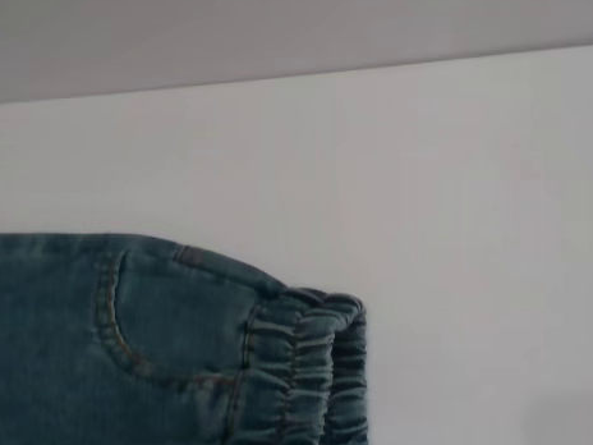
Query: Do you think pixel (54, 349) or pixel (197, 19) is closer to the camera?
Result: pixel (54, 349)
Query: Do you think pixel (275, 42) or pixel (44, 330) is closer to the camera?
Result: pixel (44, 330)
Query: Do you think pixel (316, 253) or pixel (275, 96) is closer to the camera?
Result: pixel (316, 253)
Query: Depth reading at pixel (64, 198)?
Result: roughly 449 millimetres
Query: how far apart pixel (54, 349) and pixel (275, 42)
Result: roughly 216 millimetres
